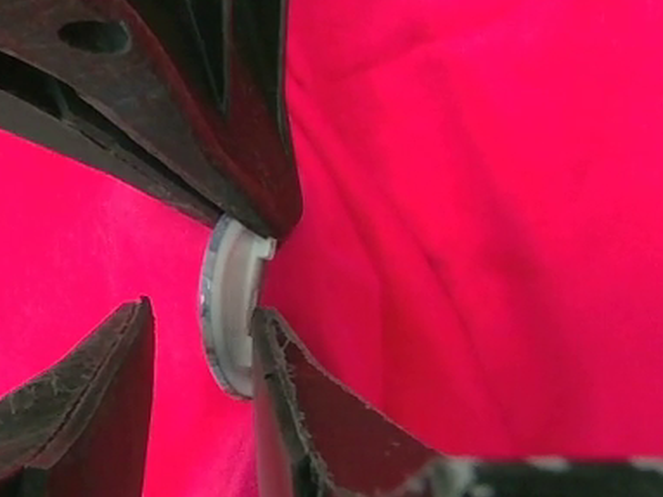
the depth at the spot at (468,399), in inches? 9.7 in.
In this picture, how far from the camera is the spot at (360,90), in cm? 27.6 cm.
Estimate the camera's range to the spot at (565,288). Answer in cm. 25.1 cm.
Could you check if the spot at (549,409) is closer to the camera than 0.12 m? No.
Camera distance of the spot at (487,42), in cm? 27.1 cm.
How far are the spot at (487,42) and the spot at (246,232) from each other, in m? 0.155 m.
